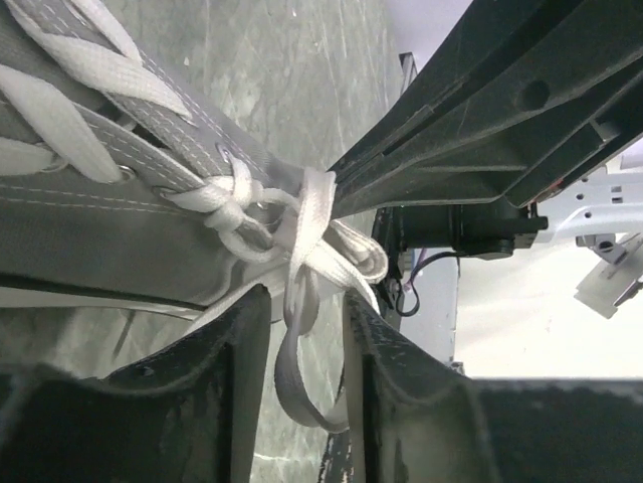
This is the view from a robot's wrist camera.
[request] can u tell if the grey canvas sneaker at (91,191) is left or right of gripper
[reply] Left.
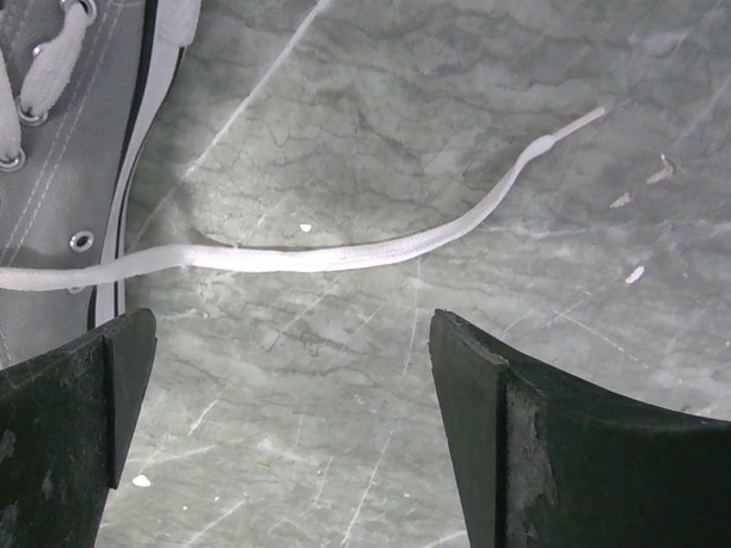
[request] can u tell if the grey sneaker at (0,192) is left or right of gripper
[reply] Left.
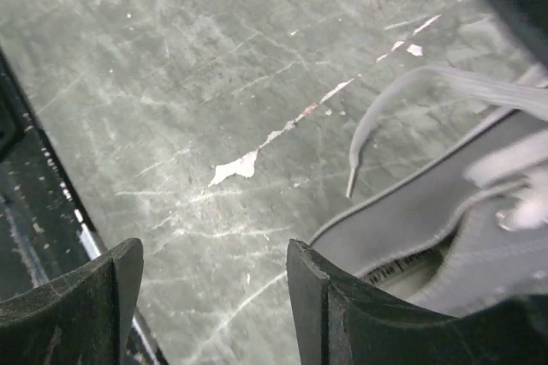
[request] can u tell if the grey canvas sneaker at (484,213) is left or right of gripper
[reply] Right.
